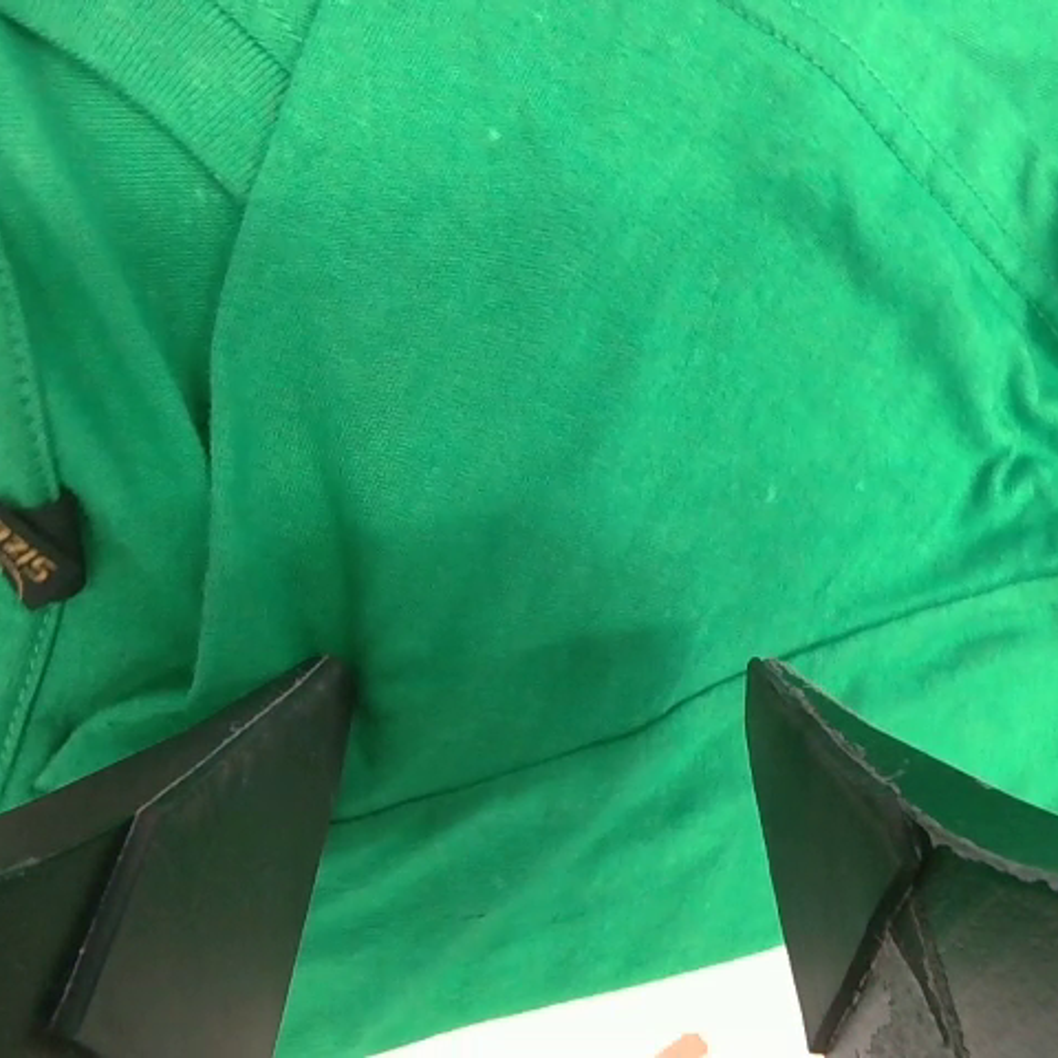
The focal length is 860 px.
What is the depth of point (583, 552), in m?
0.15
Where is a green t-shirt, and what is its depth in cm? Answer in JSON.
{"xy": [543, 362], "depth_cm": 13.8}
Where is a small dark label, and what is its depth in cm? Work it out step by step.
Position in the image: (34, 545)
Endpoints: (23, 509), (31, 606)
Span in the image = √((31 - 23)² + (606 - 509)²) = 97 px
Real span ≈ 1.3 cm
Distance from the camera = focal length · real span / span in the image = 860 · 1.3 / 97 = 11.5 cm
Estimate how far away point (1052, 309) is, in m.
0.18
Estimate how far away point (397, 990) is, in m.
0.17
